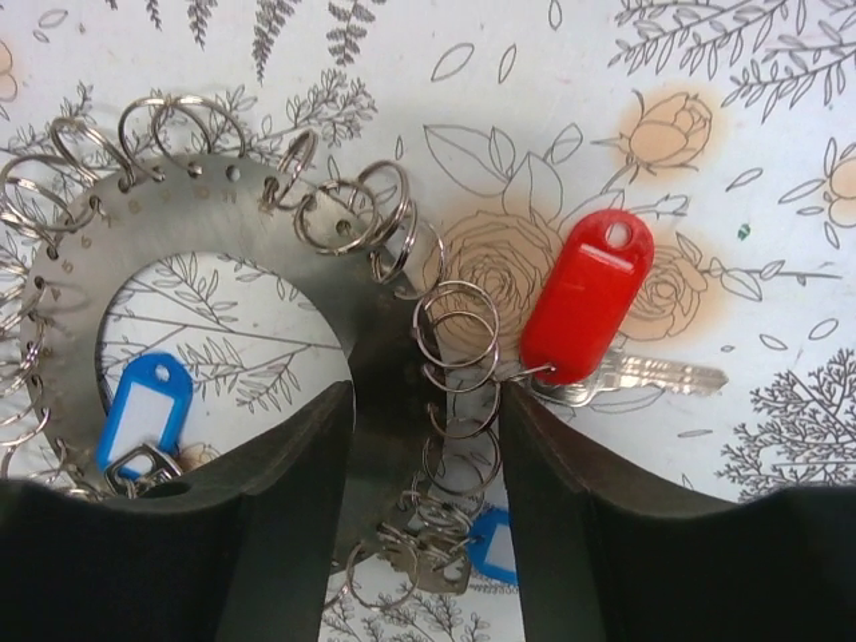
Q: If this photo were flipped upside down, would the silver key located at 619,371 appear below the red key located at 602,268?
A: no
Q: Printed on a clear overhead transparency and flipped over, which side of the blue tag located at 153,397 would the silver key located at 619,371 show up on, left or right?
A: left
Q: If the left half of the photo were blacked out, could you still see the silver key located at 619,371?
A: yes
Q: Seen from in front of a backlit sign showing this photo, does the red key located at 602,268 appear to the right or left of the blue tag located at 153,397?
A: right
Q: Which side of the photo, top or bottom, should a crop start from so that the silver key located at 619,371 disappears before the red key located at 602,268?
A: bottom
